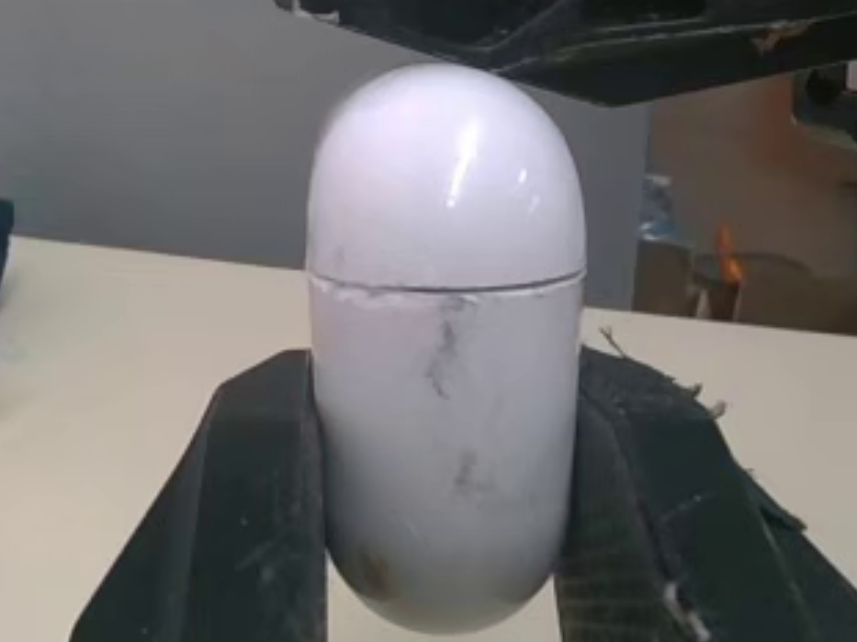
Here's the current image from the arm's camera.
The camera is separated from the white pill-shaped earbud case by three inches.
